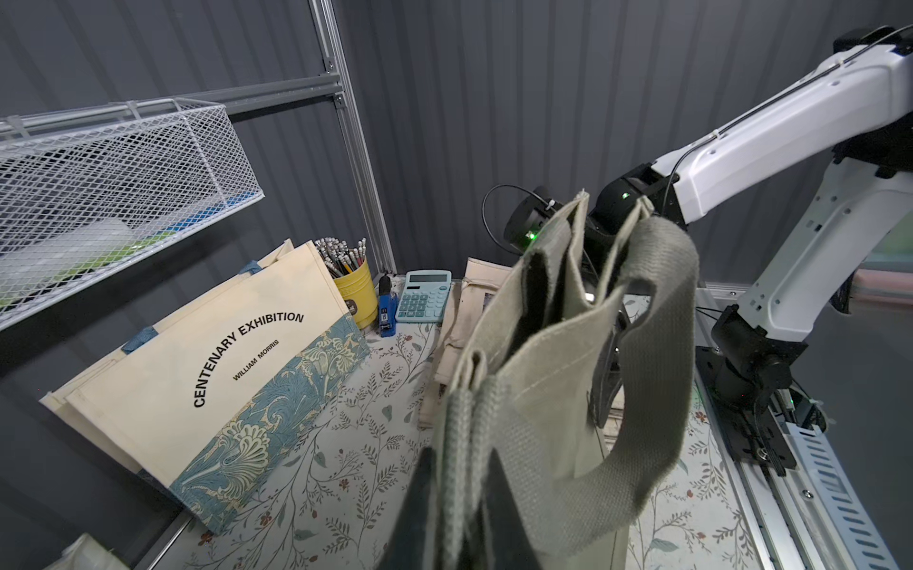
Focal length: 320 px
Operator: For a 30 cm opening, is the blue calculator narrow enough?
Options: Yes | No
Robot: Yes
Operator: In the actual world, the yellow pencil cup at (356,288) is how far from the blue calculator at (426,289)?
Options: 12.8 cm | 18.9 cm
Robot: 18.9 cm
Operator: Out of the bag at (198,404) and the yellow pencil cup, which one is the farther away?
Options: the bag | the yellow pencil cup
Robot: the yellow pencil cup
